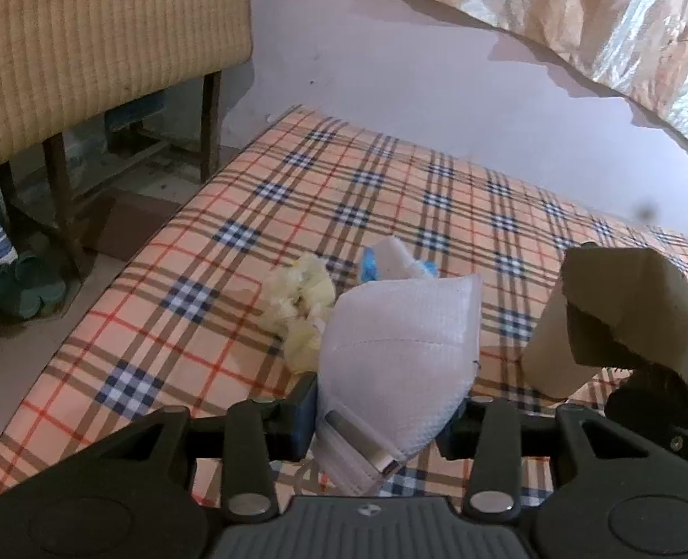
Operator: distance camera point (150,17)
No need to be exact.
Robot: Around 61 centimetres
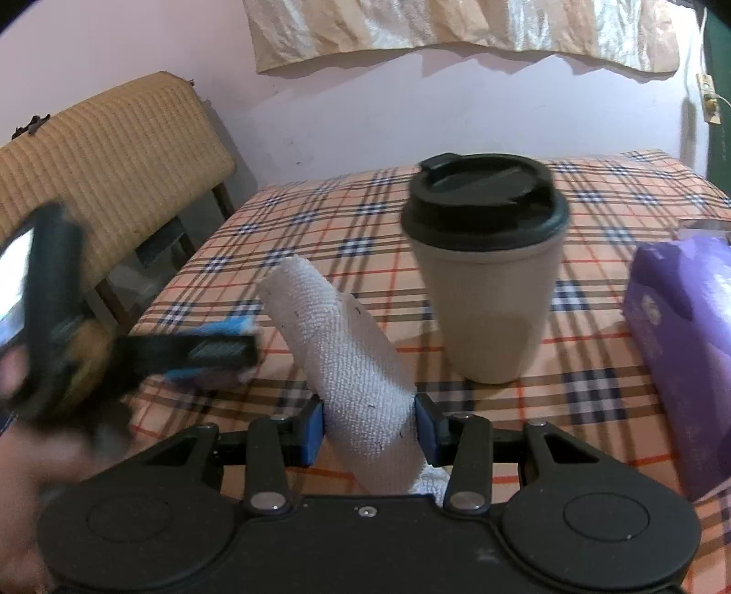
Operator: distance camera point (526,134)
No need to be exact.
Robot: Around 81 centimetres
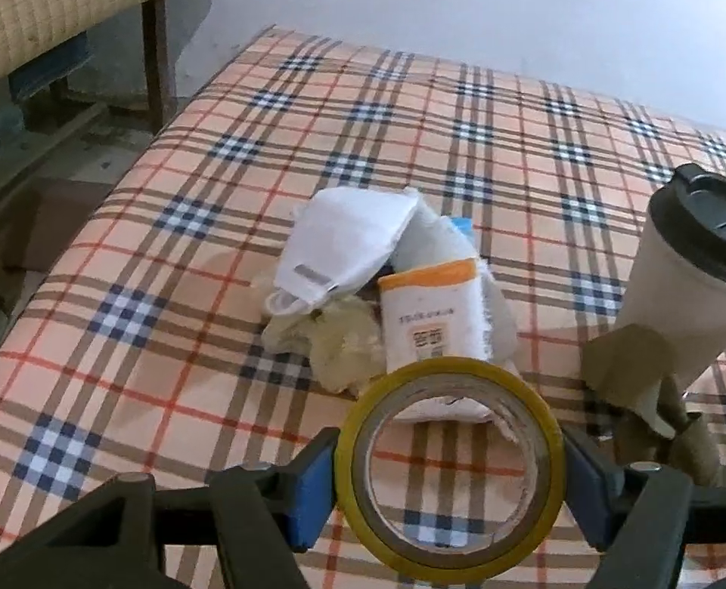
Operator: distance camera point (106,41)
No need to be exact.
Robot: Around 115 centimetres
